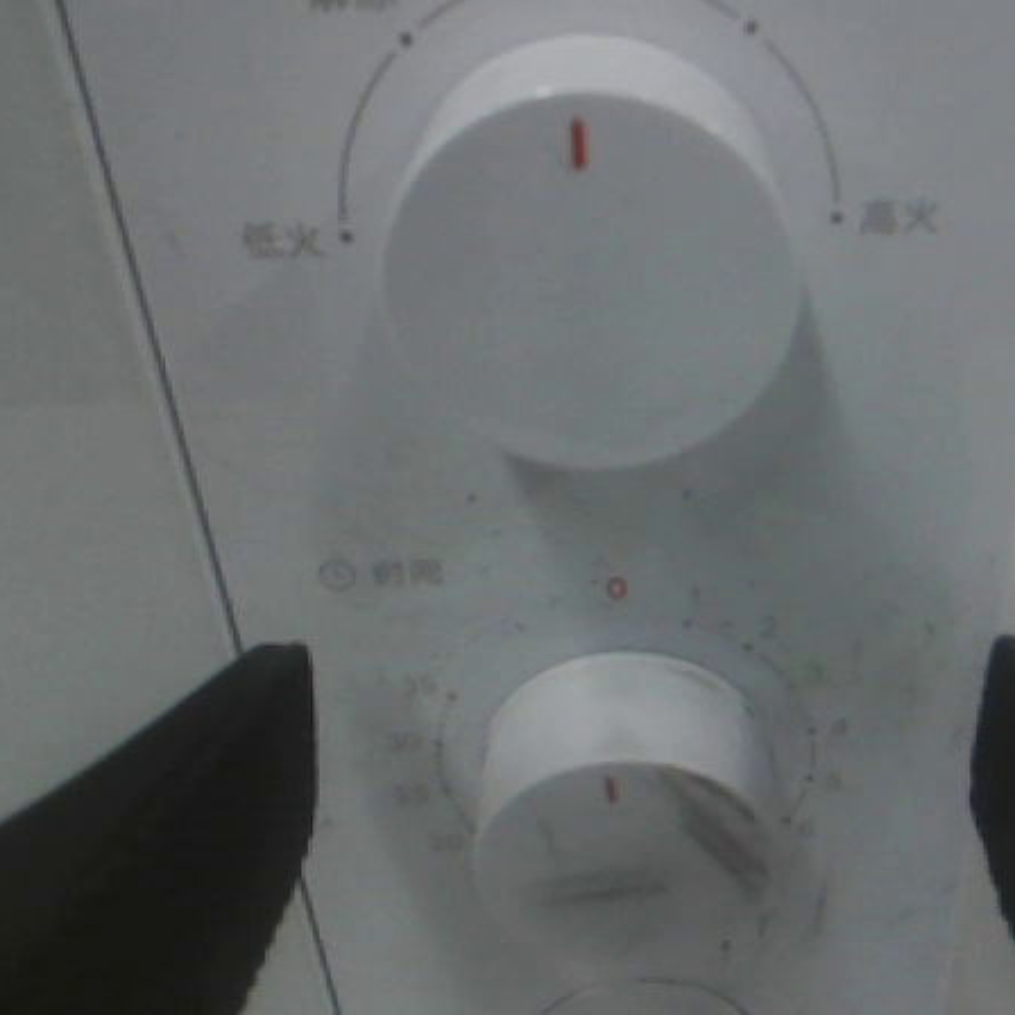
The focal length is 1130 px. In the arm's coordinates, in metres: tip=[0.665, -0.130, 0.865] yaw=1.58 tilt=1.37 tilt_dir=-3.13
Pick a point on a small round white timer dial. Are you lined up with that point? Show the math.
Small round white timer dial: at (621, 800)
Going straight down, the gripper lands at: (647, 721)
Gap right in the picture ≈ -0.003 m
Gap up in the picture ≈ 0.001 m
Picture right, in the arm's axes = (cos(yaw), sin(yaw)) = (cos(1.58), sin(1.58)) = (-0.009, 1.000)
Picture up, in the arm's axes = (-sin(yaw), cos(yaw)) = (-1.000, -0.009)
Move = gap right × picture right + gap up × picture up = -0.003 × (-0.009, 1.000) + 0.001 × (-1.000, -0.009) = (-0.001, -0.003) m
Goal = tip + move = (0.665, -0.130) + (-0.001, -0.003) = (0.664, -0.133) m
Length of the move = √((-0.001)² + (-0.003)²) = 0.003 m
Lined up (within 0.02 m)? 0.003 < 0.02, so yes
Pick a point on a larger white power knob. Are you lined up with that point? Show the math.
Larger white power knob: at (587, 257)
Going straight down, the gripper lands at: (647, 721)
Gap right in the picture ≈ -0.005 m
Gap up in the picture ≈ 0.005 m
Picture right, in the arm's axes = (cos(yaw), sin(yaw)) = (cos(1.58), sin(1.58)) = (-0.009, 1.000)
Picture up, in the arm's axes = (-sin(yaw), cos(yaw)) = (-1.000, -0.009)
Move = gap right × picture right + gap up × picture up = -0.005 × (-0.009, 1.000) + 0.005 × (-1.000, -0.009) = (-0.005, -0.005) m
Goal = tip + move = (0.665, -0.130) + (-0.005, -0.005) = (0.660, -0.135) m
Length of the move = √((-0.005)² + (-0.005)²) = 0.007 m
Lined up (within 0.02 m)? 0.007 < 0.02, so yes
